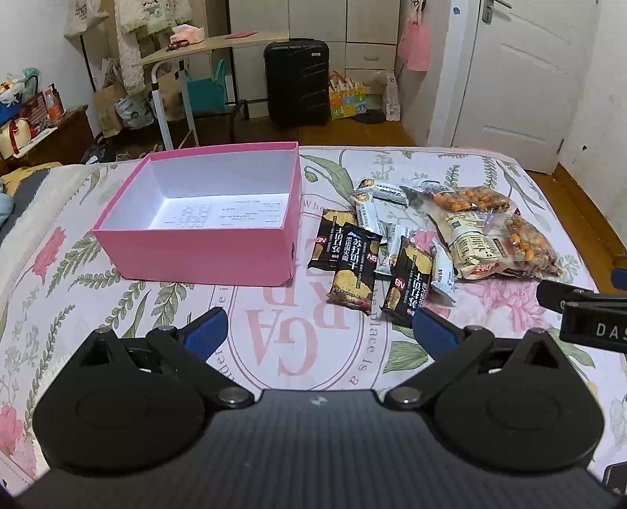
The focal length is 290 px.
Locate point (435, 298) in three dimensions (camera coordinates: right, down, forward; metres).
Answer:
(0.164, 0.077, 0.379)

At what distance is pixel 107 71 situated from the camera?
1249 mm

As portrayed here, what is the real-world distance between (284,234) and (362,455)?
0.293m

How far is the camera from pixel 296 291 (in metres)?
0.394

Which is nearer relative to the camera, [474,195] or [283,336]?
[283,336]

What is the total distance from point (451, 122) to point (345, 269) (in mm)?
1325

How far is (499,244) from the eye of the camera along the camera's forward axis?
389 millimetres

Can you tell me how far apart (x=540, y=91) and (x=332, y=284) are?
1651 mm

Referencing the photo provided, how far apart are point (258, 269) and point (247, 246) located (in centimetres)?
4.4

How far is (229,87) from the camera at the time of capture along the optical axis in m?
1.517

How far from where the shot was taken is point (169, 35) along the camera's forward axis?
1275 millimetres

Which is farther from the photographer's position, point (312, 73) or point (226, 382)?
point (312, 73)

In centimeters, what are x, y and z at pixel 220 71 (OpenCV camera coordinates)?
(-55.2, -97.8, 140.7)

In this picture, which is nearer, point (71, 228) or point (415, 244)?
point (415, 244)

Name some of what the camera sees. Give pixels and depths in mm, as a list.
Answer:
- floral bedsheet [294,352]: 330 mm
- open pink box [188,255]: 353 mm
- black suitcase [297,80]: 1482 mm
- folding table [204,49]: 813 mm

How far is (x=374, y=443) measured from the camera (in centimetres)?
4.5

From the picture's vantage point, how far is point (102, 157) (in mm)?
985

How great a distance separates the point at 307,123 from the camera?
1.702 meters
